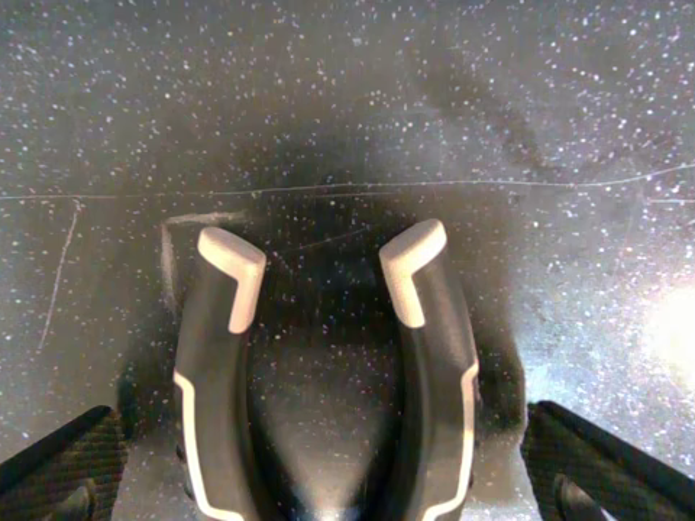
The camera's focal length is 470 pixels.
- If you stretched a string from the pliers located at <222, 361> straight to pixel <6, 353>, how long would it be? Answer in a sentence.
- The distance of the pliers located at <222, 361> from pixel <6, 353> is about 5.0 cm.
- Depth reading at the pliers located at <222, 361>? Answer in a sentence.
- From the lens, the pliers located at <222, 361> is about 8.0 cm away.
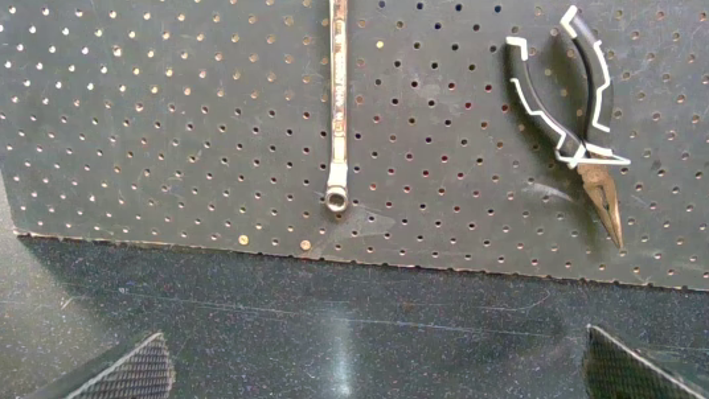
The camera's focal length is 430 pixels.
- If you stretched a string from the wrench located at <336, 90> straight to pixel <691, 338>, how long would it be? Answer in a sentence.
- The distance of the wrench located at <336, 90> from pixel <691, 338> is about 30.1 cm.
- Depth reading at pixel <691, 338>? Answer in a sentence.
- From the lens, pixel <691, 338> is about 28.9 cm away.
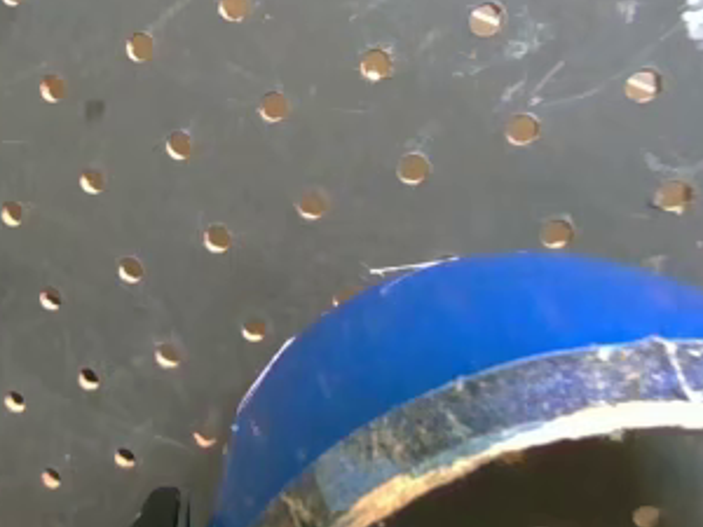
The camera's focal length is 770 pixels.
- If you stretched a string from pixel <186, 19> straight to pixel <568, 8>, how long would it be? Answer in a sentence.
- The distance of pixel <186, 19> from pixel <568, 8> is about 6.4 cm.
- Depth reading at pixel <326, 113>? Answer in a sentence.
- From the lens, pixel <326, 113> is about 13.8 cm away.
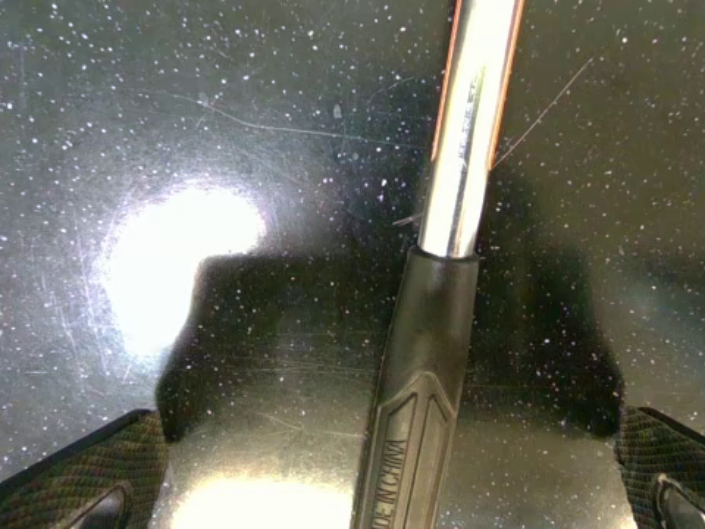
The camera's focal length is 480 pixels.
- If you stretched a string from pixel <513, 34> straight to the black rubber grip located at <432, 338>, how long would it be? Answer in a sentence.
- The distance of pixel <513, 34> from the black rubber grip located at <432, 338> is about 5.3 cm.
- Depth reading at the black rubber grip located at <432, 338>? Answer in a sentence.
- From the lens, the black rubber grip located at <432, 338> is about 8.3 cm away.
